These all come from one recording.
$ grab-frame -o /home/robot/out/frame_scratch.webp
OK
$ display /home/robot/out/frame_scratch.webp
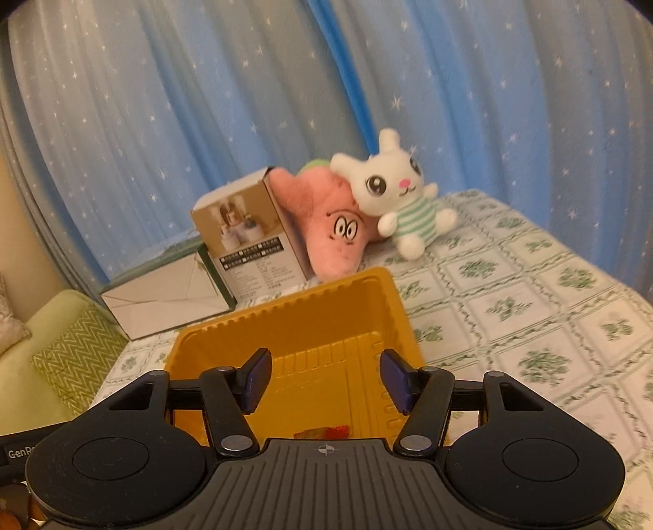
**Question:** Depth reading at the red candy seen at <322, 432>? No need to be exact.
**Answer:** The depth is 10 inches.

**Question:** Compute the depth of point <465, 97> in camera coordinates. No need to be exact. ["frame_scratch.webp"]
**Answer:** 20 inches or so.

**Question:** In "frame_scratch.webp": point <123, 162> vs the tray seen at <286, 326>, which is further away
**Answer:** I think point <123, 162>.

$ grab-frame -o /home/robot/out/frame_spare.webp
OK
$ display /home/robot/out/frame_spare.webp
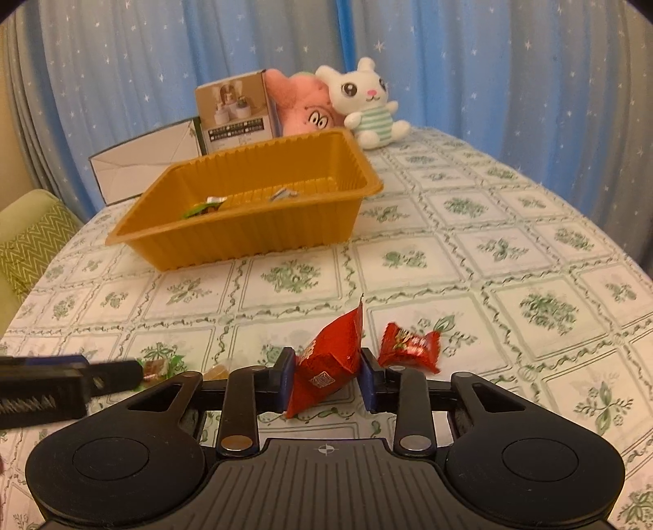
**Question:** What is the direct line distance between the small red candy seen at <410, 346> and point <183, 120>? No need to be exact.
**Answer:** Looks like 22 inches.

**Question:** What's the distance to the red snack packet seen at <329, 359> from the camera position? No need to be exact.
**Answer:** That's 5 inches.

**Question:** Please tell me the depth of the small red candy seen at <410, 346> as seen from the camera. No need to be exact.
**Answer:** Its depth is about 7 inches.

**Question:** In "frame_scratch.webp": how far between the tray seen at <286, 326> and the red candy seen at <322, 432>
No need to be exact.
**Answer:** About 5 inches.

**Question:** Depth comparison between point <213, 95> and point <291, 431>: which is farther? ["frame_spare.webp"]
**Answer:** Point <213, 95>, I'd say.

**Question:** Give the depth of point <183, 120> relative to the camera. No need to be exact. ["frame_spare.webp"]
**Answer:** Somewhere near 19 inches.

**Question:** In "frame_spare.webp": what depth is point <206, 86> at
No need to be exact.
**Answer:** About 18 inches.

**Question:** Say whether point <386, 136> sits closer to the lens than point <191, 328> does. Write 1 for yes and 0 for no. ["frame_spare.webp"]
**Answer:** 0

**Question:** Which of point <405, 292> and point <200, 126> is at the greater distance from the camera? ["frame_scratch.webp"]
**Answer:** The farther one is point <200, 126>.

